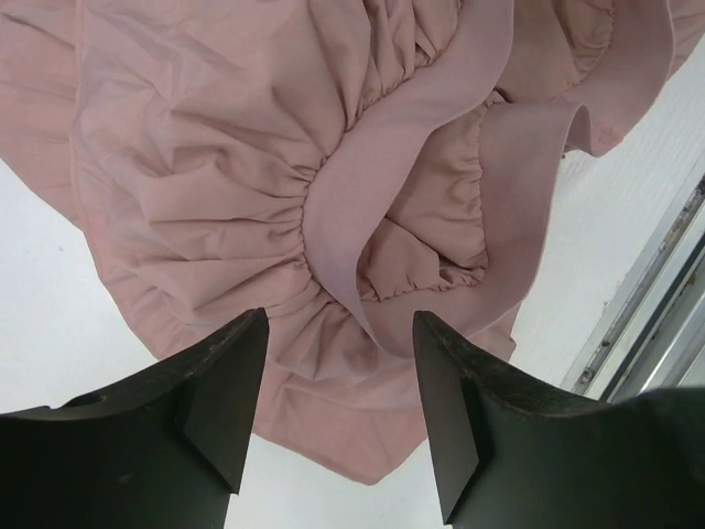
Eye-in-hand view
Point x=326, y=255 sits 16.3 centimeters from the camera.
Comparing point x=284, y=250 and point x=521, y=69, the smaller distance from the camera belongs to point x=284, y=250.
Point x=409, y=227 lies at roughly 20.4 centimeters from the camera.
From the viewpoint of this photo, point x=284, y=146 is 16.1 centimeters away.
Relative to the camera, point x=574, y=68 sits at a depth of 21.9 centimeters.
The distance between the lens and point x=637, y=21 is 20.1 centimeters.
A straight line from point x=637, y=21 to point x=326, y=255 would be 18.6 centimeters long.
